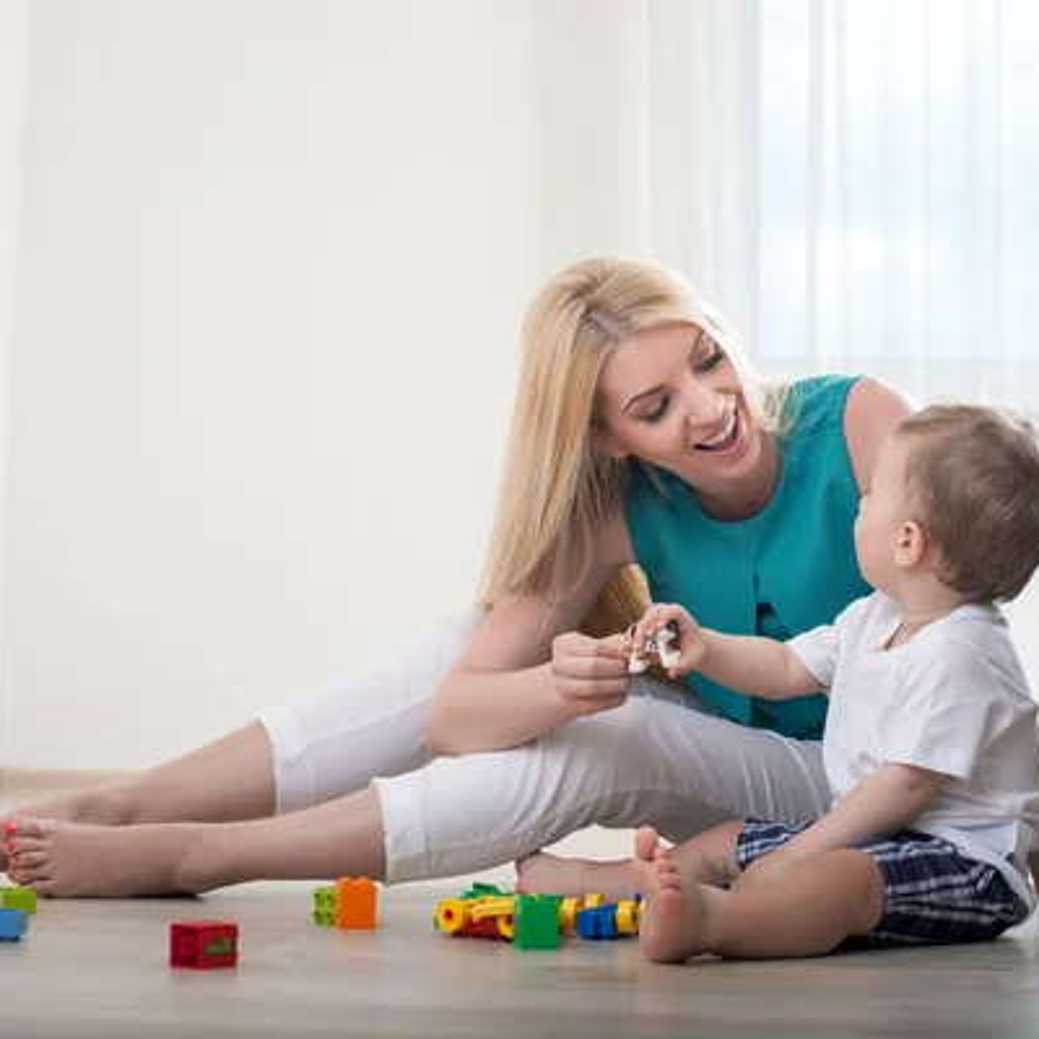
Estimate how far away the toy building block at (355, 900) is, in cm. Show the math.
Edges: (355, 878), (355, 929)
Actual size ≈ 4.2 cm
Size in the image = 929 − 878 = 51 px
Focal length ≈ 1900 px
Depth = focal length × actual size / size in the image = 1900 × 4.2 / 51 = 156.5 cm
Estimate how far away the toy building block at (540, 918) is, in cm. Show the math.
Edges: (537, 894), (537, 950)
Actual size ≈ 4.1 cm
Size in the image = 950 − 894 = 56 px
Depth = focal length × actual size / size in the image = 1900 × 4.1 / 56 = 139.1 cm
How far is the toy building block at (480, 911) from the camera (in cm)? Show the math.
Edges: (434, 911), (514, 911)
Actual size ≈ 6.2 cm
Size in the image = 514 − 434 = 80 px
Depth = focal length × actual size / size in the image = 1900 × 6.2 / 80 = 147.2 cm
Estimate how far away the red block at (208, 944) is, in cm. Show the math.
Edges: (168, 944), (238, 944)
Actual size ≈ 4.5 cm
Size in the image = 238 − 168 = 70 px
Depth = focal length × actual size / size in the image = 1900 × 4.5 / 70 = 122.1 cm
